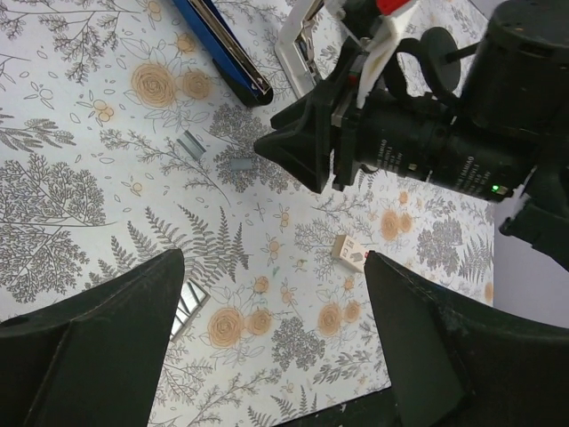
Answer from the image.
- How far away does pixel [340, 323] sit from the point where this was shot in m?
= 0.446
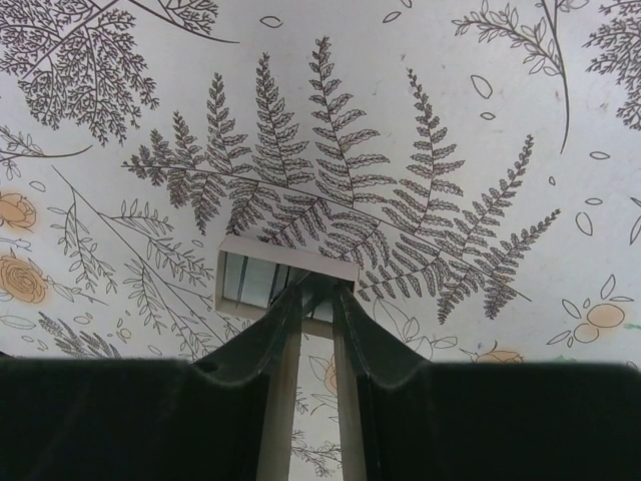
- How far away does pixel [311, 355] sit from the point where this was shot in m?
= 0.181
